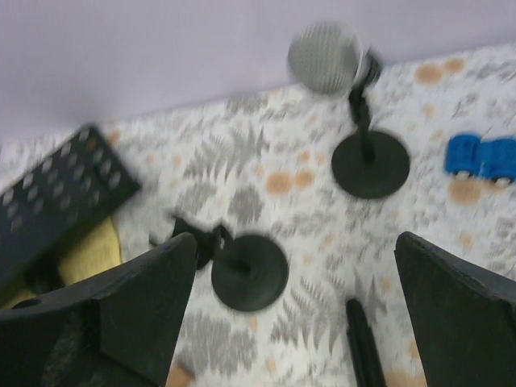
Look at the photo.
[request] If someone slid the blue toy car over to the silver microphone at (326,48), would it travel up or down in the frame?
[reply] up
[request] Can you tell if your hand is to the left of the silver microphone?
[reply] yes
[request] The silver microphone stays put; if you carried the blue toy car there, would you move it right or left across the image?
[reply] left
